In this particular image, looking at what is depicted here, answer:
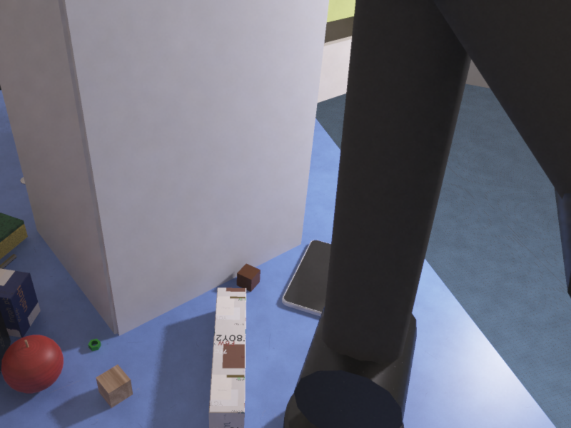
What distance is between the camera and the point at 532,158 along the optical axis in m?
2.66

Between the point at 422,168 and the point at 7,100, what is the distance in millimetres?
573

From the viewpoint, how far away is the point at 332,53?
29.08 inches

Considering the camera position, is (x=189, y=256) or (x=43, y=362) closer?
(x=43, y=362)

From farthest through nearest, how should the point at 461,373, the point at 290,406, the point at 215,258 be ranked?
the point at 215,258 > the point at 461,373 > the point at 290,406

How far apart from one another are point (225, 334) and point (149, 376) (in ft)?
0.34

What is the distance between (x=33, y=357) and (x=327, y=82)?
49.0cm

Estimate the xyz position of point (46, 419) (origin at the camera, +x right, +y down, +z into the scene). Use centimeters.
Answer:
(-26.1, 22.5, 62.4)

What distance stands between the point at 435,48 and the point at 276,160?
43.3 centimetres

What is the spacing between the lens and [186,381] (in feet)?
2.21

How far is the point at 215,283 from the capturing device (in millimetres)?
796

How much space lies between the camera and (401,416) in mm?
491

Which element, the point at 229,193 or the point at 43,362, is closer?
the point at 43,362

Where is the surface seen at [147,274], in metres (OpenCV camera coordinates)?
(-0.169, 0.075, 0.697)

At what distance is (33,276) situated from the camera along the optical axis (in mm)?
792

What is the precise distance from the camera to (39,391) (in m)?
0.64

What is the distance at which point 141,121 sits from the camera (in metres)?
0.58

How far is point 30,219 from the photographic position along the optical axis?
88.8cm

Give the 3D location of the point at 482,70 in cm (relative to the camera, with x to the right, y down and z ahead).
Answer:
(10.3, -7.5, 29.8)

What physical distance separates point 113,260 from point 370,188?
37.0 centimetres

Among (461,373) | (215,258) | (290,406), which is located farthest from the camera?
(215,258)

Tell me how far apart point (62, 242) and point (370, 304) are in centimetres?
48.6
